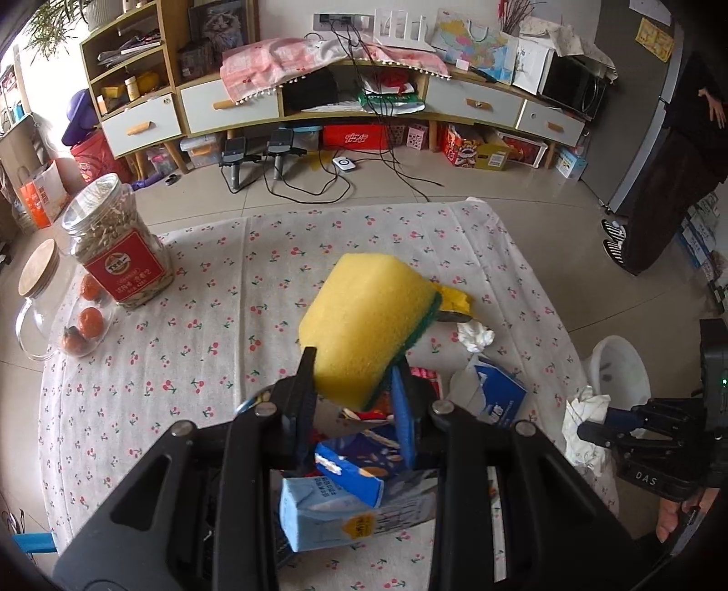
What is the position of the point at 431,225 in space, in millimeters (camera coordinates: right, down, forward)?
(108, -83, 369)

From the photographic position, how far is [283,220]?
14.22 inches

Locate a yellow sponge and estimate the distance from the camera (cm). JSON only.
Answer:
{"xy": [369, 328], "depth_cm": 10.2}

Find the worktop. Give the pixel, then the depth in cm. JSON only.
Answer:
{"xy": [228, 282], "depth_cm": 30.0}

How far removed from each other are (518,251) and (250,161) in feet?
3.201

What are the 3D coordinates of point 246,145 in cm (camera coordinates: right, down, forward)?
(-39.1, -51.8, 89.0)

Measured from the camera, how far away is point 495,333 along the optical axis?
0.926 ft

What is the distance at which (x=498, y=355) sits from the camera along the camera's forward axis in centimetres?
26.8

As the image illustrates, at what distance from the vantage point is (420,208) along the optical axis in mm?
388

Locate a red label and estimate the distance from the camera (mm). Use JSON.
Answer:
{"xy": [118, 246], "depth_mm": 211}

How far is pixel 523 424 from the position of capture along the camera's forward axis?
61 mm

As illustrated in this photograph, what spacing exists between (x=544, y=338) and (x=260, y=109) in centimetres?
104.1

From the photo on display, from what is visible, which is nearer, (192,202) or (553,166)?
(192,202)

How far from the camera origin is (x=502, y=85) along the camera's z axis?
844mm

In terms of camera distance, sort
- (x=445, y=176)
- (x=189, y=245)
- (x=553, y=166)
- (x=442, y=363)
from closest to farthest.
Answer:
(x=442, y=363) → (x=189, y=245) → (x=445, y=176) → (x=553, y=166)

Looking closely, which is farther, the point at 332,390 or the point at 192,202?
the point at 192,202

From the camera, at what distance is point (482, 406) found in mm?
221

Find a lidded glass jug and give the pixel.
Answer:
[50,309]

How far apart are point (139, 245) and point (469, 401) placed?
0.369 metres

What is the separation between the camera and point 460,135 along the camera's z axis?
3.236 feet

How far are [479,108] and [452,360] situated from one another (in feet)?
3.646
